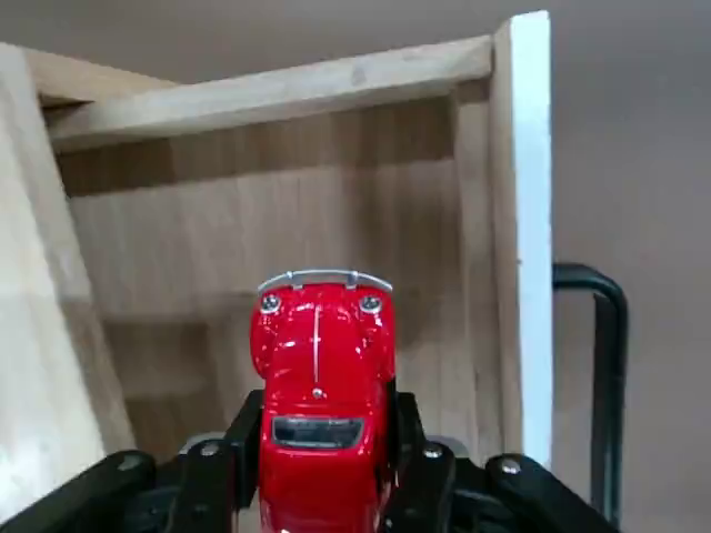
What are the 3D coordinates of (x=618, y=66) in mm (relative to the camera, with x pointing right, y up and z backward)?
(156, 124, -255)

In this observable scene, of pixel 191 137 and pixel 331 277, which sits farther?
pixel 191 137

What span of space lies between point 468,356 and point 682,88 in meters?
0.215

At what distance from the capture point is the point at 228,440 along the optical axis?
0.114 meters

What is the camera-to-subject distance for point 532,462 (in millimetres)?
102

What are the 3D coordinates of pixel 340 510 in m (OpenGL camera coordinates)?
(-0.005, -0.065, -0.118)

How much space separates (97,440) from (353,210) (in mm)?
120

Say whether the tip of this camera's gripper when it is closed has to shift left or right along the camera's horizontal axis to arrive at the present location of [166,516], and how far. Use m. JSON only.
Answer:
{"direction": "left", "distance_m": 0.033}

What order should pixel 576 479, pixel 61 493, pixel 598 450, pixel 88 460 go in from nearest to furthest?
pixel 61 493, pixel 88 460, pixel 598 450, pixel 576 479

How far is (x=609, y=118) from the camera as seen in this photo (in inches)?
10.38

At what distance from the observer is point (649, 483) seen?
32.6cm

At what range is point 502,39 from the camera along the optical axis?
110 millimetres

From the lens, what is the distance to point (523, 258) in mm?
119

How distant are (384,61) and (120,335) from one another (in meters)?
0.180

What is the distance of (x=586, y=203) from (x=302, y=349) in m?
0.235

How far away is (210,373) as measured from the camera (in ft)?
0.688

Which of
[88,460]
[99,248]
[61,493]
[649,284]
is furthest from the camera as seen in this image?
[649,284]

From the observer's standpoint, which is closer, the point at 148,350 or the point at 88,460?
the point at 88,460

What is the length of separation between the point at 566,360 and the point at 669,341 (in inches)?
2.70

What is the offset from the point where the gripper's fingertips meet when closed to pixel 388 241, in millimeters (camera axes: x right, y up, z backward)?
(21, 64, -25)

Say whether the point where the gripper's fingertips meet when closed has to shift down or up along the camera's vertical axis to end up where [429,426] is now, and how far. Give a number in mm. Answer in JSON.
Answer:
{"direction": "down", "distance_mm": 22}

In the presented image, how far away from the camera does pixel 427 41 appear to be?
10.53 inches

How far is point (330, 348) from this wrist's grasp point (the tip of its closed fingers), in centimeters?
4.1

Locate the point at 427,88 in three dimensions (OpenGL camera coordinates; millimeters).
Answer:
(21, 56, -130)

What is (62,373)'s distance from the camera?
124 millimetres

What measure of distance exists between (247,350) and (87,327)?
0.084 metres

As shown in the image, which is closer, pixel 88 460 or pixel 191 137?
pixel 88 460
